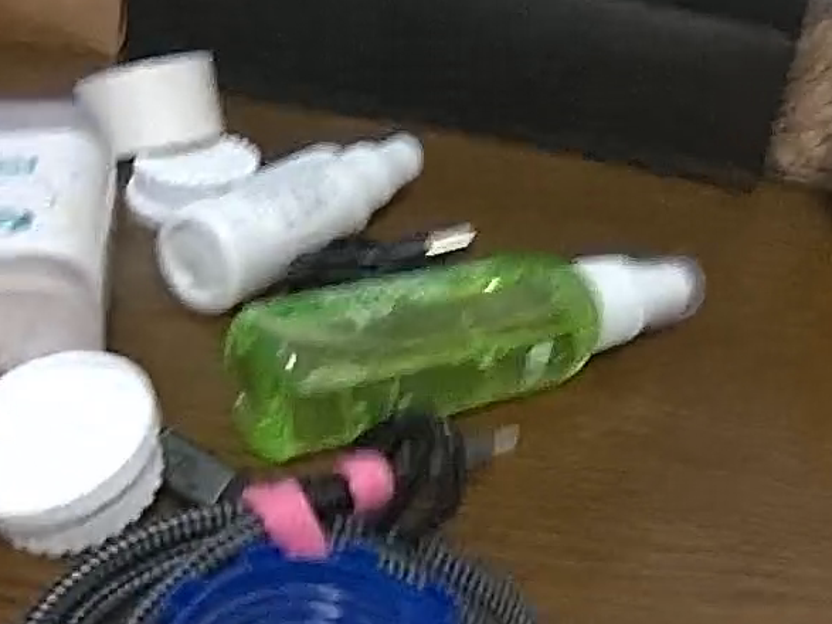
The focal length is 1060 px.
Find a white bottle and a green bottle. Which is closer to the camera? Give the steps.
White bottle: at (243, 238), depth ≈ 26.2 cm
Green bottle: at (321, 366), depth ≈ 21.4 cm
Comparison: 21.4 < 26.2
Answer: green bottle
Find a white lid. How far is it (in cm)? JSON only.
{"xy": [156, 104], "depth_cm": 30.9}
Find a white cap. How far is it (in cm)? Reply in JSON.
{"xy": [53, 455], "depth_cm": 19.4}
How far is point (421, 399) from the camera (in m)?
0.231
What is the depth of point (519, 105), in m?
0.387
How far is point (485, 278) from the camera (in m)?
0.246
